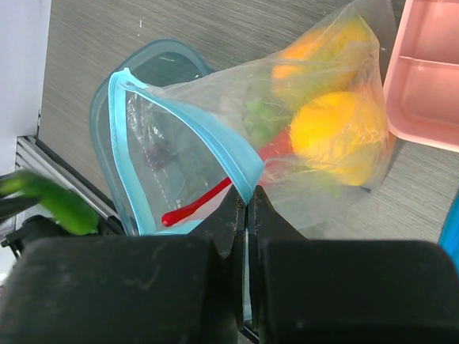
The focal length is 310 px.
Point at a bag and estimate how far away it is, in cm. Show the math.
Position in the image: (306, 130)
Opposite edges: (120, 177), (382, 97)
Apparent span = sqrt((382 - 120)^2 + (177 - 97)^2) = 274 px
Real span ≈ 22.6 cm
Distance from the camera = focal length * real span / apparent span = 310 * 22.6 / 274 = 25.6 cm
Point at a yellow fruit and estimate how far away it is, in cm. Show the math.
Position in the image: (338, 130)
Opposite edges: (321, 169), (359, 93)
Apparent span = sqrt((359 - 321)^2 + (169 - 93)^2) = 85 px
Real span ≈ 7.5 cm
Distance from the camera = focal length * real span / apparent span = 310 * 7.5 / 85 = 27.4 cm
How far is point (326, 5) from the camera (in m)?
0.343
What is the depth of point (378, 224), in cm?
35.8
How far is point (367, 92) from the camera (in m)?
0.267
